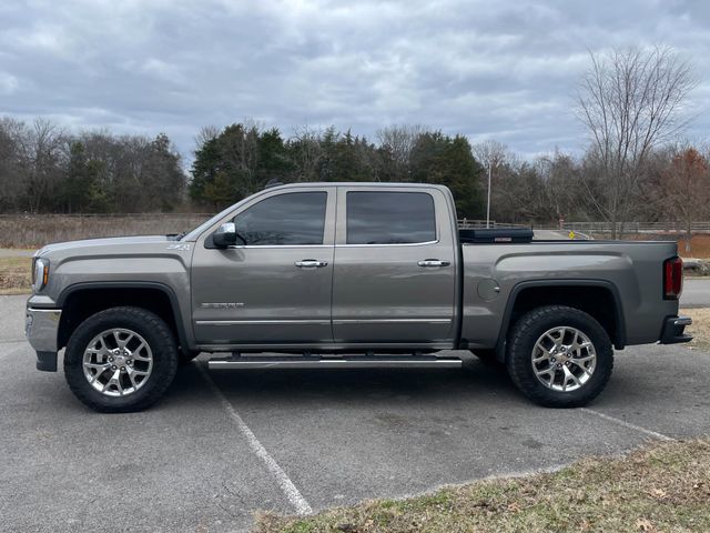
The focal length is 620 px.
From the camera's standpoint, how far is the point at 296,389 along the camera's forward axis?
6156 mm

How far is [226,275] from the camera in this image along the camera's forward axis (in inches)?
207

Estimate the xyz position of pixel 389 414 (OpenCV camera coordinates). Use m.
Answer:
(0.30, 1.28, 5.31)

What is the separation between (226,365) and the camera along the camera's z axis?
17.2 ft

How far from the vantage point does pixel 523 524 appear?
3.22 meters

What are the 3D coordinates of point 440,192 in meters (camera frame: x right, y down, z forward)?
(0.80, -0.68, 5.71)

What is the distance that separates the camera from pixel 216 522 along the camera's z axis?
3369 millimetres

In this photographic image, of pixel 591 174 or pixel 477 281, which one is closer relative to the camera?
pixel 477 281

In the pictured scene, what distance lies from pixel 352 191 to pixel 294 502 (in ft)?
9.50

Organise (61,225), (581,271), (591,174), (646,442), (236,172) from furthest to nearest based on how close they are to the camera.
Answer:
1. (236,172)
2. (61,225)
3. (591,174)
4. (581,271)
5. (646,442)

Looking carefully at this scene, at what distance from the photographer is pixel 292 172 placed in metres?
64.6

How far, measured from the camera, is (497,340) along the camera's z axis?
5.46 metres

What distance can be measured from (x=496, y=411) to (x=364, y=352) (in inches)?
50.1

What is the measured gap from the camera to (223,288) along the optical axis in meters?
5.26

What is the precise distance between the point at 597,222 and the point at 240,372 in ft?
63.4

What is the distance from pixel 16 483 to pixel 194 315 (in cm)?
185

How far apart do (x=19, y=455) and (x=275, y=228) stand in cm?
260

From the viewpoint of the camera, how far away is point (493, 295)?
537cm

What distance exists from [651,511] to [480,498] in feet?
2.99

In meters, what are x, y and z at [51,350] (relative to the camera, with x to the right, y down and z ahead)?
(-2.58, 0.71, 5.23)

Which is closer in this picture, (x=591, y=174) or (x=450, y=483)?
(x=450, y=483)

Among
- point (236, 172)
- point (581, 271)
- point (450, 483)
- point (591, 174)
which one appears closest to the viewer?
point (450, 483)

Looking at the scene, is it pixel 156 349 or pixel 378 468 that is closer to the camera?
pixel 378 468
